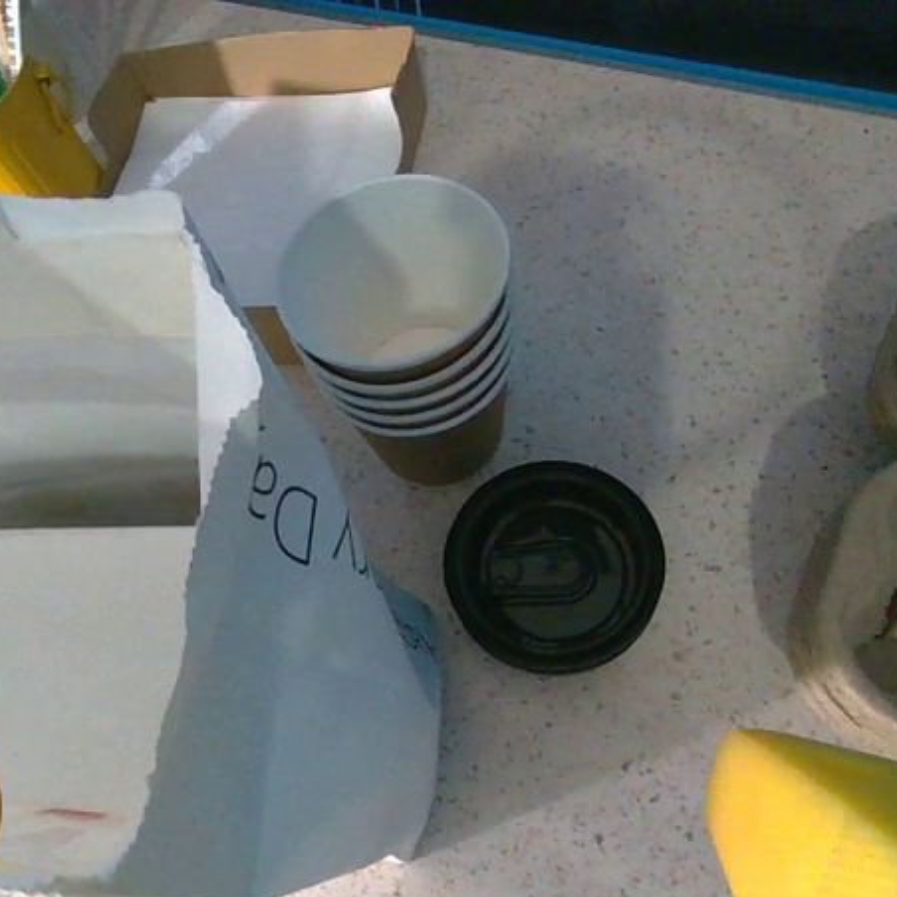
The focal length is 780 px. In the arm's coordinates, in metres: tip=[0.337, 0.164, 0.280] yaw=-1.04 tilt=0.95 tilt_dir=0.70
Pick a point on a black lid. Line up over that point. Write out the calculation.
Black lid: pixel (554, 546)
Where the gripper would land: (494, 845)
Offset right in the picture ≈ 0.038 m
Offset up in the picture ≈ 0.119 m
Picture right, in the arm's axes = (cos(yaw), sin(yaw)) = (cos(-1.04), sin(-1.04)) = (0.506, -0.862)
Picture up, in the arm's axes = (-sin(yaw), cos(yaw)) = (0.862, 0.506)
Move = offset right · picture right + offset up · picture up = 0.038 · (0.506, -0.862) + 0.119 · (0.862, 0.506) = (0.122, 0.027) m
Target = tip + move = (0.337, 0.164) + (0.122, 0.027) = (0.459, 0.191) m
Distance to move = √(0.122² + 0.027²) = 0.125 m
Lined up before moving (within 0.02 m)? 0.125 ≥ 0.02, so no
